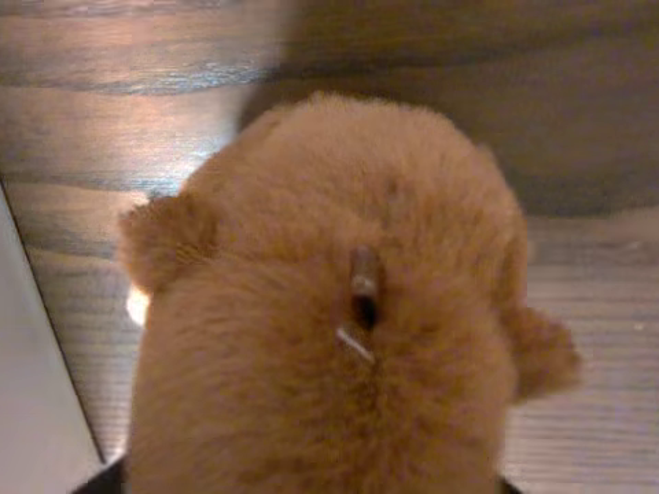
1. Does the spot at (652, 445) or the plush near (328, 330) sit farther from the camera?
the spot at (652, 445)
2. Does the spot at (199, 40) or the spot at (376, 314) sit farther from the camera?
the spot at (199, 40)
3. Does the spot at (58, 184) or the spot at (180, 405) sit farther from the camera?
the spot at (58, 184)
4. Does the spot at (350, 463) or the spot at (117, 220) sit farther from the camera?
the spot at (117, 220)
5. I need the actual distance from the spot at (58, 184) to the spot at (376, 314), not the on-screen one. [inches] A rough figure will do.
4 inches
